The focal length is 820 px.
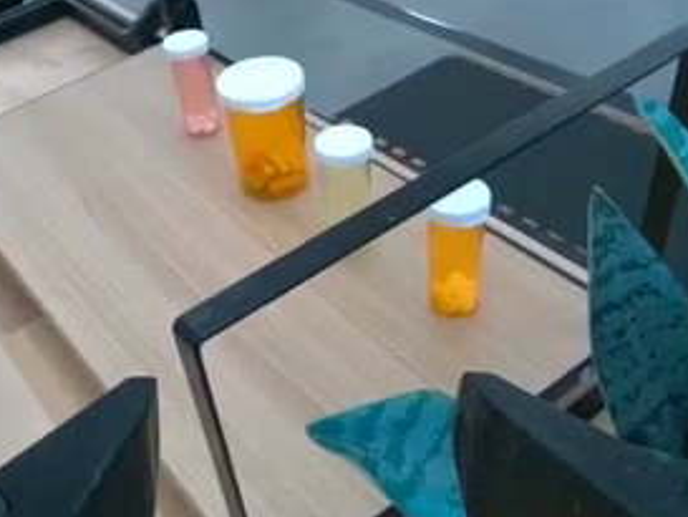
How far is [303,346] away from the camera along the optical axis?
0.368 m

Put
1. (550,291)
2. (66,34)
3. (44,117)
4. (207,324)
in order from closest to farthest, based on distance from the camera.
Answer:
1. (207,324)
2. (550,291)
3. (44,117)
4. (66,34)

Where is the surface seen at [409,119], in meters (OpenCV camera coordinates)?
(0.160, -0.361, 2.179)

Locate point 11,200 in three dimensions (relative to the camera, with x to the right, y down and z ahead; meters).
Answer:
(-0.200, -0.035, 0.469)

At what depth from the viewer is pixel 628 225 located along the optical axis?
206 millimetres

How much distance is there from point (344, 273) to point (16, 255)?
182 mm

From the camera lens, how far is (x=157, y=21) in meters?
0.681

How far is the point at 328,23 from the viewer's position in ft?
8.675

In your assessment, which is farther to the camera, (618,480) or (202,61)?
(202,61)

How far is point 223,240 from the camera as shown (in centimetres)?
42.8

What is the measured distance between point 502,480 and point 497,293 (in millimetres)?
298

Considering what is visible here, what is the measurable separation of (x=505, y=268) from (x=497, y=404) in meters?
0.305

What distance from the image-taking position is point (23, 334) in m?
0.448

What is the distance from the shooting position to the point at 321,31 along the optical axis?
2620mm

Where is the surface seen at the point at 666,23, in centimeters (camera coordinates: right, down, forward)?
(89.5, -66.1, 244.8)

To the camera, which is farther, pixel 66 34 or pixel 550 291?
pixel 66 34

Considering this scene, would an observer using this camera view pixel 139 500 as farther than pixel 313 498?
No

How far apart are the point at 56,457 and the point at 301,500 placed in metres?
0.245

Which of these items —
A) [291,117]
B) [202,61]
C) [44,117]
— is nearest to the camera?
[291,117]

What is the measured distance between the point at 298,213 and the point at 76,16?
0.450 metres

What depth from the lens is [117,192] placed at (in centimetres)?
46.6

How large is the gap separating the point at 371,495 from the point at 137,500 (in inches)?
9.18

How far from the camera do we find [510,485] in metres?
0.090
